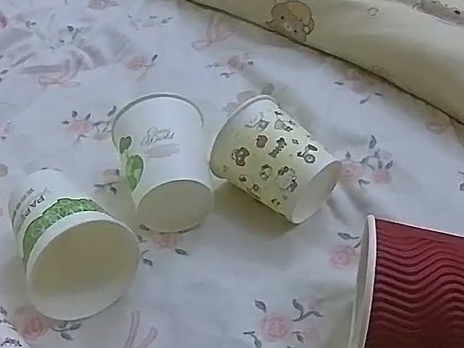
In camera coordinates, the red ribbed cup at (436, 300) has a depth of 22.1 cm.
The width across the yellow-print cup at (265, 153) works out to 5.9 cm.
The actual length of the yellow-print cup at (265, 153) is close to 8.6 cm.
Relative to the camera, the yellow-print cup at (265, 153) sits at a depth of 33.4 cm.
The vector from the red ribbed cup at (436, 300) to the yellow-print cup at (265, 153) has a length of 15.6 cm.
